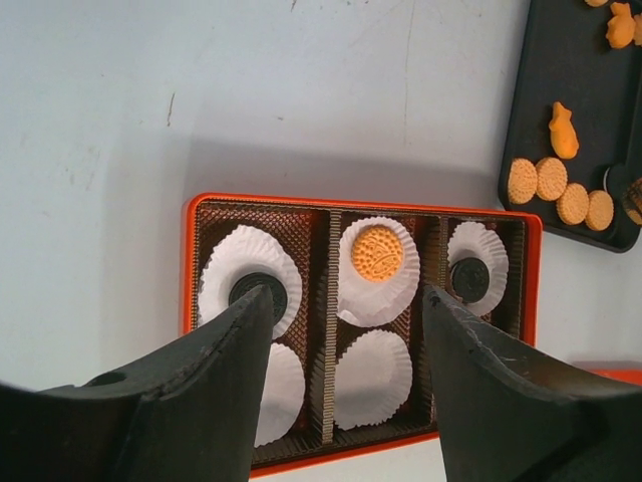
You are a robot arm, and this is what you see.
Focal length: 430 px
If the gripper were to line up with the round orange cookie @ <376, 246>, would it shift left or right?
right

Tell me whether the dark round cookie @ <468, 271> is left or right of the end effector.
right

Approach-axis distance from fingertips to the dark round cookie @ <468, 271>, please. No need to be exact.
~17 cm

